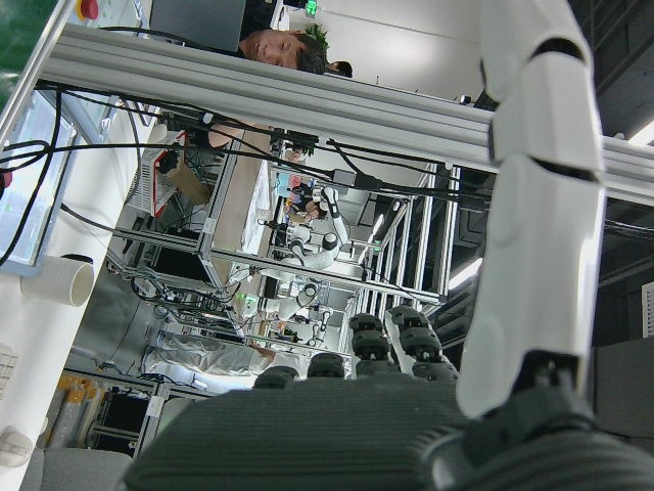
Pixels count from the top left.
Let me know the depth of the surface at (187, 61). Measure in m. about 0.518 m
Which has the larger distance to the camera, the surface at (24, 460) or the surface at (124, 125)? the surface at (124, 125)
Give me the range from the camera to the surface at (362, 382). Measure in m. about 0.097 m
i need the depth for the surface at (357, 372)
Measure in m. about 0.188 m
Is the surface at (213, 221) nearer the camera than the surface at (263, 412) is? no
